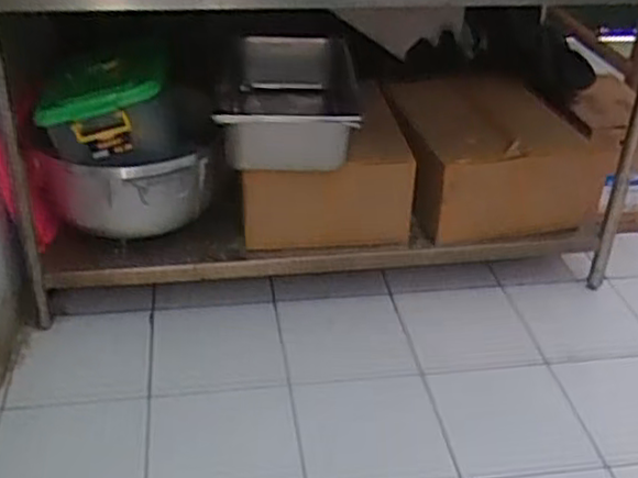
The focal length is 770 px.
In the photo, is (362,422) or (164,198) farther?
(164,198)

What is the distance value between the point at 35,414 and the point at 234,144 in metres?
0.713

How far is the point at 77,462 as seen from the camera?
151.4 cm

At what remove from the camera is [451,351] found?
1794mm

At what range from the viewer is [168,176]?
1.778m

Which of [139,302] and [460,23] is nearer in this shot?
[139,302]

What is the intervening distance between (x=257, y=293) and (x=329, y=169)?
0.370 m

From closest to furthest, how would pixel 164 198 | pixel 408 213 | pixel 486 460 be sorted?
pixel 486 460 → pixel 164 198 → pixel 408 213

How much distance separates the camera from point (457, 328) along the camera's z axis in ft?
6.114

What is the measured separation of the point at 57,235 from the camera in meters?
1.810

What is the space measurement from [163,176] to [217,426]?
22.80 inches

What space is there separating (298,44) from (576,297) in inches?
37.91

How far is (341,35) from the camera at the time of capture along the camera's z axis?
212.6cm

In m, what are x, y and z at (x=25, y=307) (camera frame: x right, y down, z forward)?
(-0.708, 0.164, 1.873)

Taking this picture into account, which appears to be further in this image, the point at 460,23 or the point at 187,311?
the point at 460,23

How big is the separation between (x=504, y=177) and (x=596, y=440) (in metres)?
0.634

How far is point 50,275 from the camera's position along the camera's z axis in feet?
5.926

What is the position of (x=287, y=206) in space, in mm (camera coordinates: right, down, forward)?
(-78, -82, 1922)

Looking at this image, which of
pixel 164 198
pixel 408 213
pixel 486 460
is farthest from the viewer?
pixel 408 213

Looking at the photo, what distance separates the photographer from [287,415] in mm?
1640

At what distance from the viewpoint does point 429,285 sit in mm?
1965

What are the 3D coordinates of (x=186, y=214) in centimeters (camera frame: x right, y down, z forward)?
(-32.2, -5.9, 187.6)

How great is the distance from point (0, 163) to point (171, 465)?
0.758m
